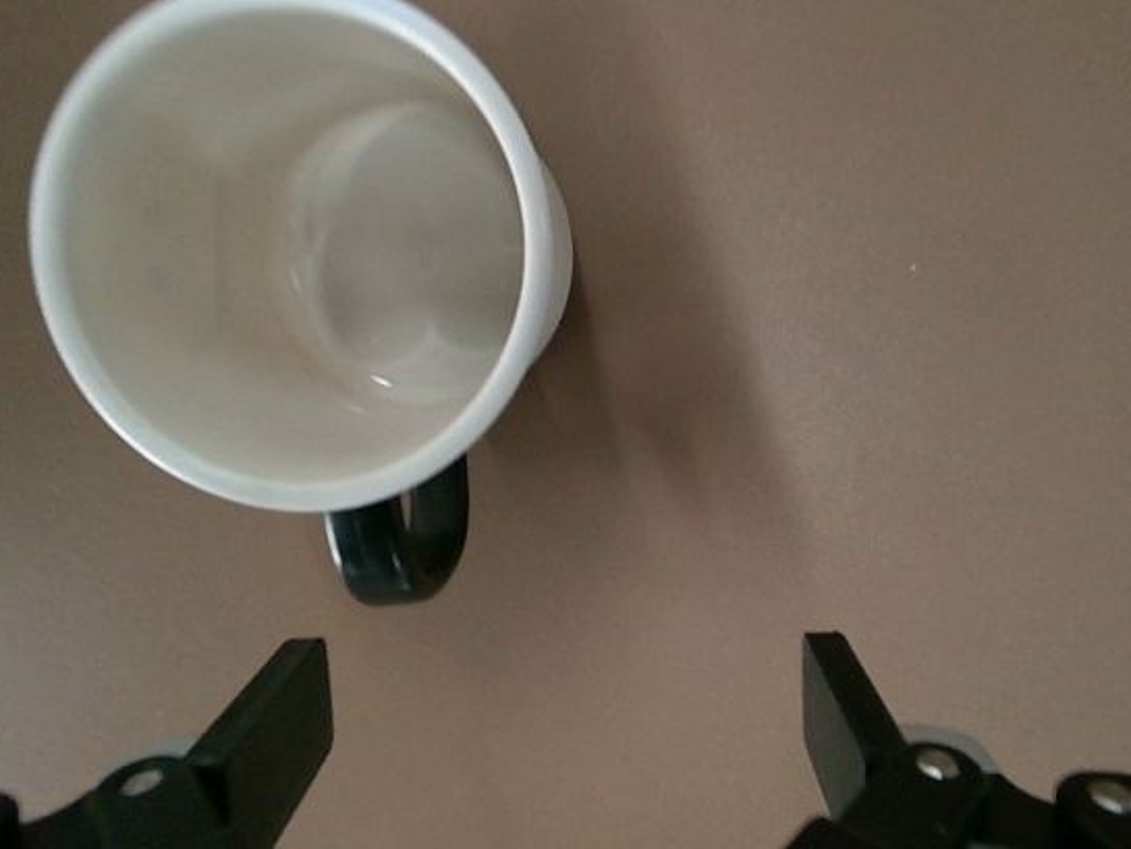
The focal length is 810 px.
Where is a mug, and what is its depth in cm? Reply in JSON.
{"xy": [295, 237], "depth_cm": 22.8}
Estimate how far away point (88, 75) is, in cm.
14.3
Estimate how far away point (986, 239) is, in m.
0.22
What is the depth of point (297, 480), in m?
0.15
